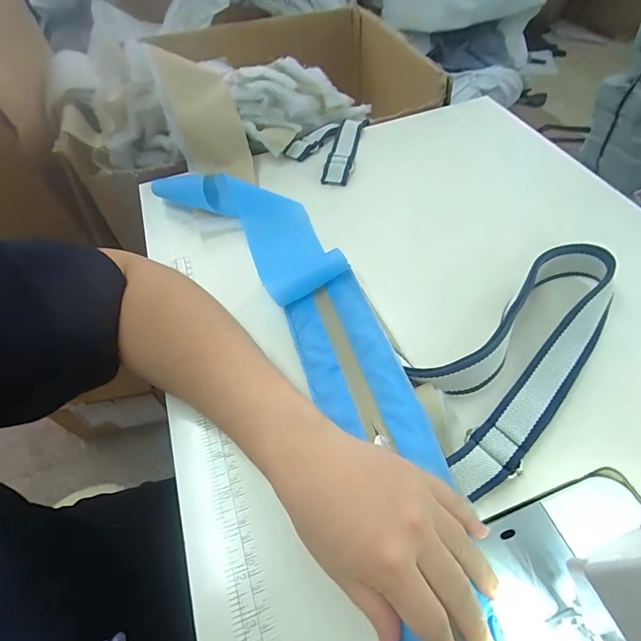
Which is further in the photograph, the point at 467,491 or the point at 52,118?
the point at 52,118

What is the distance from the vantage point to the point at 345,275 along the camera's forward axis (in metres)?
0.352

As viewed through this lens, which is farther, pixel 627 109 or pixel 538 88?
pixel 538 88

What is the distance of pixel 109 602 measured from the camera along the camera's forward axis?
0.378 m

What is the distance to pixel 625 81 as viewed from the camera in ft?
4.509

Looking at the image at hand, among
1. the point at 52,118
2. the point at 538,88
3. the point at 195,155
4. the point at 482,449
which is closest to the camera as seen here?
the point at 482,449

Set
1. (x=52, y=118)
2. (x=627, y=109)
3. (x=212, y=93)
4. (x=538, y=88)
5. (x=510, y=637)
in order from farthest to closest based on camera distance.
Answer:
(x=538, y=88)
(x=627, y=109)
(x=52, y=118)
(x=212, y=93)
(x=510, y=637)

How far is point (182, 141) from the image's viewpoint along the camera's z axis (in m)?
0.532

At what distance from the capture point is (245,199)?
457 mm

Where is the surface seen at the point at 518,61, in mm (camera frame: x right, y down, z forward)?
(1109, -1448, 2168)

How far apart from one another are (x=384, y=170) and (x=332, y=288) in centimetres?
25.1

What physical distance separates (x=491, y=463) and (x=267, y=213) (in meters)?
0.336

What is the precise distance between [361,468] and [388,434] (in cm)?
5.4

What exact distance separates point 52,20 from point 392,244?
1.686 meters

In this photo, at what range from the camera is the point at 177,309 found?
27.7 centimetres

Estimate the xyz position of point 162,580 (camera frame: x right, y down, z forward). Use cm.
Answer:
(-16.4, 27.0, 40.2)

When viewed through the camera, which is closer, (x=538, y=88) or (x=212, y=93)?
(x=212, y=93)

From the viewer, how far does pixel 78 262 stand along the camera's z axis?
281mm

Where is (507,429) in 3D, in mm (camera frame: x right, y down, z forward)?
(135, 78, 280)

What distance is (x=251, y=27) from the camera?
73.5cm

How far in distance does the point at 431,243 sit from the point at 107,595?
1.747 ft

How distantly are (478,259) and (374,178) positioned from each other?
0.173 meters

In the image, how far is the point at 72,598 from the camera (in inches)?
14.60
